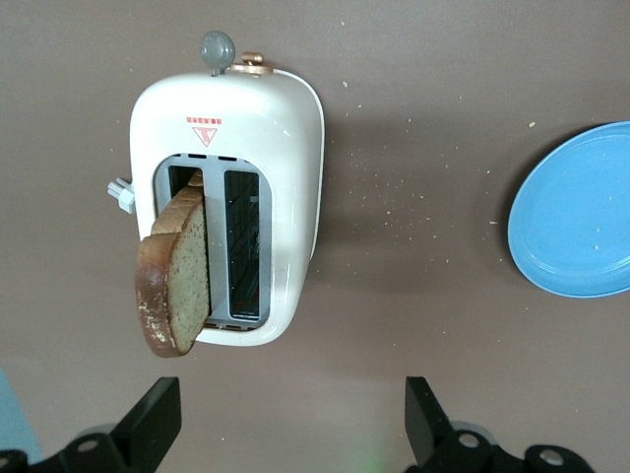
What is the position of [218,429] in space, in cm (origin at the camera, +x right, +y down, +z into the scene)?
(-16.3, 30.7, 61.9)

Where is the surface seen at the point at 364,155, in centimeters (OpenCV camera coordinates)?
(5.0, -9.3, 41.4)

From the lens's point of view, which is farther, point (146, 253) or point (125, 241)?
point (125, 241)

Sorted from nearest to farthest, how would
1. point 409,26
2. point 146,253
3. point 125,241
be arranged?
point 146,253 → point 409,26 → point 125,241

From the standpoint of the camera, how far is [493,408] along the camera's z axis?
1.811 feet

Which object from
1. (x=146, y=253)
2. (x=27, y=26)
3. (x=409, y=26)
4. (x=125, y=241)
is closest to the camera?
(x=146, y=253)

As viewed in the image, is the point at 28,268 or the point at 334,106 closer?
the point at 334,106

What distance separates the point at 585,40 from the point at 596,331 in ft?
1.132

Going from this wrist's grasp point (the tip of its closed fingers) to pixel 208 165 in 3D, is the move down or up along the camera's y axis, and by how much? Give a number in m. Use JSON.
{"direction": "up", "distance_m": 0.116}

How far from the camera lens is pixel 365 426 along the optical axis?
23.15 inches

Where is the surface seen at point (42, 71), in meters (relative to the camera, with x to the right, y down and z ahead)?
(-0.294, -0.181, 0.404)

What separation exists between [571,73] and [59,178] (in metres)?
0.569

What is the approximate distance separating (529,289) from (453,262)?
0.102 metres

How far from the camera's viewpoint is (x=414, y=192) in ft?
1.399

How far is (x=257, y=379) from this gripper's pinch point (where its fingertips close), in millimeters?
434

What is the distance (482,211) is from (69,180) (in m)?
0.487

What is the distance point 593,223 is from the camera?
420 millimetres

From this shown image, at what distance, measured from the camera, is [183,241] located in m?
0.249

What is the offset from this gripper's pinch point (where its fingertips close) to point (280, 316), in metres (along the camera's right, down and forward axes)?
(-0.021, 0.001, 0.153)

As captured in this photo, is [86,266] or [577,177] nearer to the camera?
[577,177]

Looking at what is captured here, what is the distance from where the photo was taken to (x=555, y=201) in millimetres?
412

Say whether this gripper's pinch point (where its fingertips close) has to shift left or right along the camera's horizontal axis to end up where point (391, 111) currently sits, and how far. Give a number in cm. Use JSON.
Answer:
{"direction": "right", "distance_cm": 8.6}

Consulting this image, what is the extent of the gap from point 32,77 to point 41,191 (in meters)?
0.132

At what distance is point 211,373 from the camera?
56.8 centimetres

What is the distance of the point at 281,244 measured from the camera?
0.288 meters

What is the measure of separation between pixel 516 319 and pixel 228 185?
0.404m

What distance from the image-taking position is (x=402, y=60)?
0.373 metres
